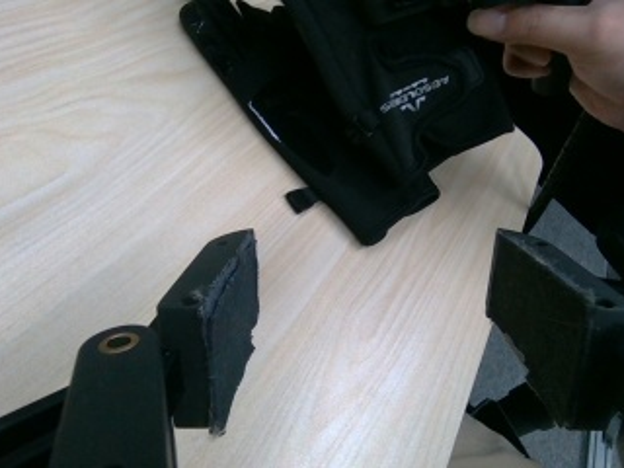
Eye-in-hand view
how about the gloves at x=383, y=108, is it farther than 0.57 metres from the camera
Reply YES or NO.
NO.
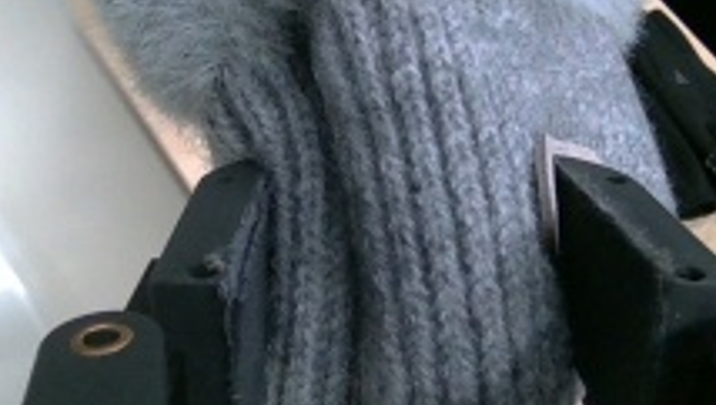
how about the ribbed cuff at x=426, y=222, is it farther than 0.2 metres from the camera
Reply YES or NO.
NO.
